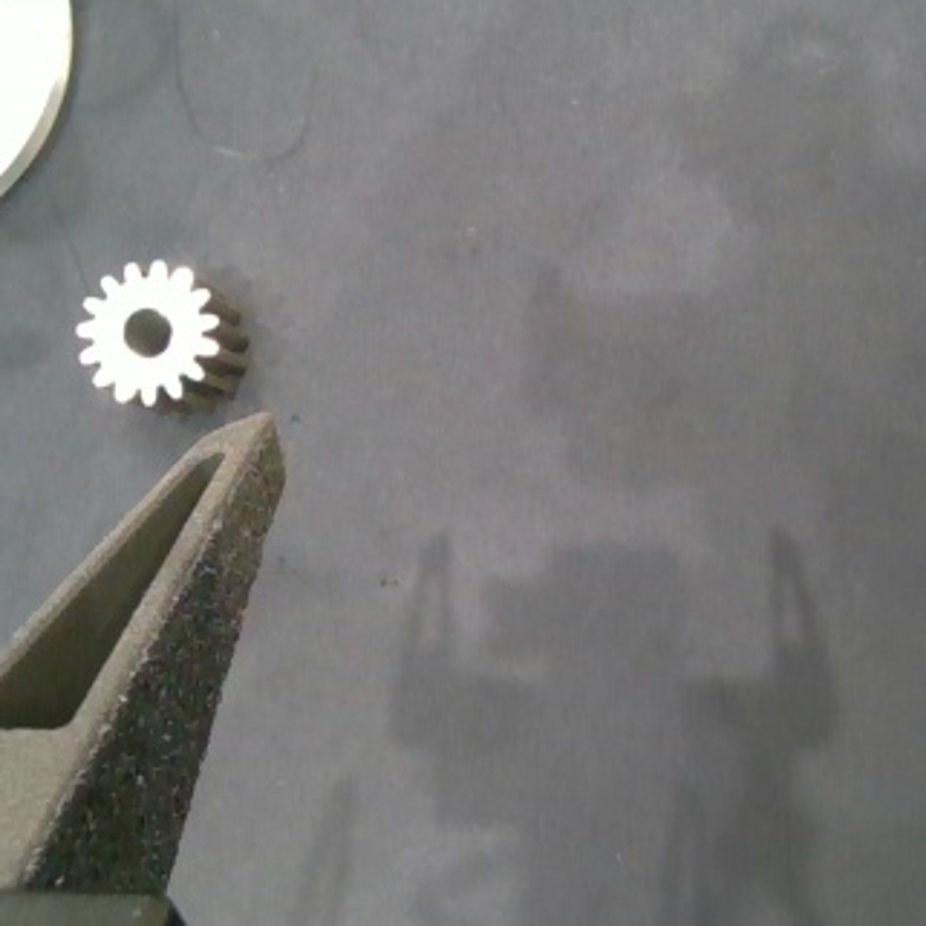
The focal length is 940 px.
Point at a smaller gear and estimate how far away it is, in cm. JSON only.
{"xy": [160, 330], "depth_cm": 28.1}
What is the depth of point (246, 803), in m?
0.29
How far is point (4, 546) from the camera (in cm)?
29.6
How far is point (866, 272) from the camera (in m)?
0.29
